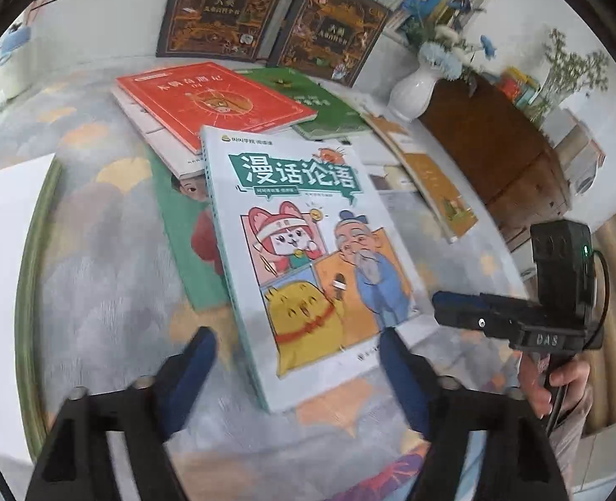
| foreground pick, the point at (x=188, y=388) vs the cartoon book near (x=298, y=250) | the point at (x=188, y=388) |
| foreground pick, the point at (x=137, y=362) vs the point at (x=145, y=190) | the point at (x=137, y=362) |
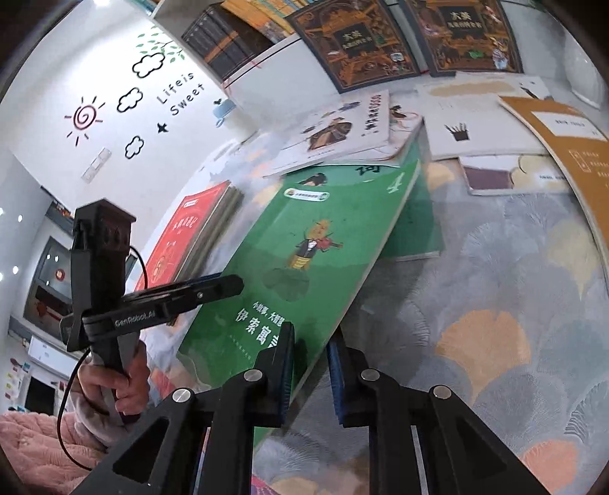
| foreground pick, the point at (x=370, y=279) vs the point at (x=325, y=415) | the point at (x=325, y=415) |
| foreground pick, the point at (x=369, y=237) vs the point at (x=165, y=348) | the point at (x=369, y=237) |
